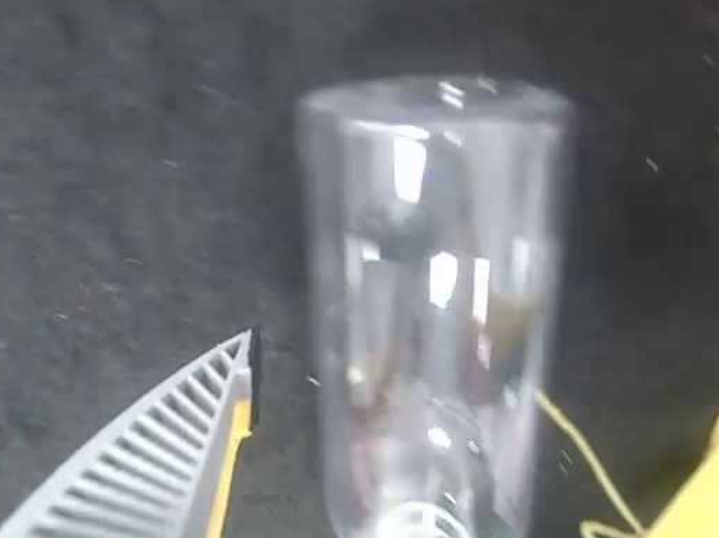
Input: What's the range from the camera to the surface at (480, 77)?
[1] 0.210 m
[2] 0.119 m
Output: 2
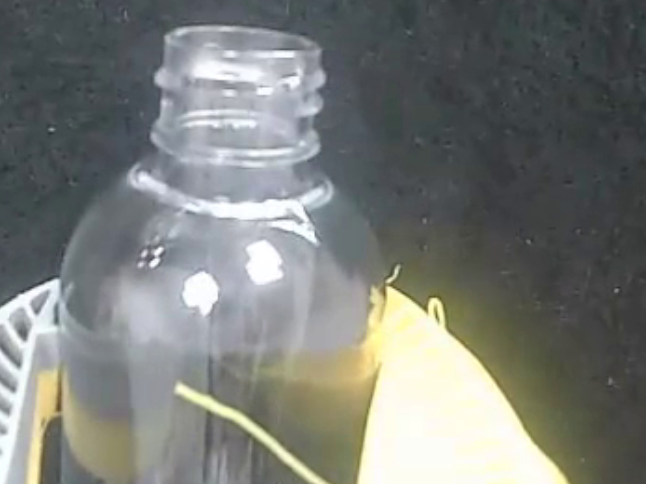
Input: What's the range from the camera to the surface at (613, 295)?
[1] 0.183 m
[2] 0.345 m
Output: 1
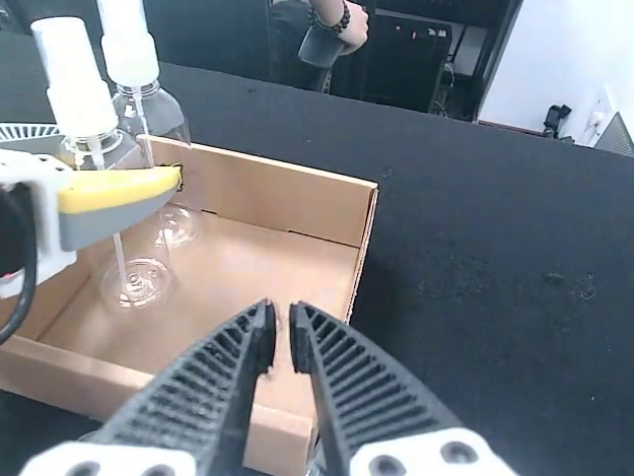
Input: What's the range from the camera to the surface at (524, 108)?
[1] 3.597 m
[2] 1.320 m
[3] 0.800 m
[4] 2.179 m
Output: 2
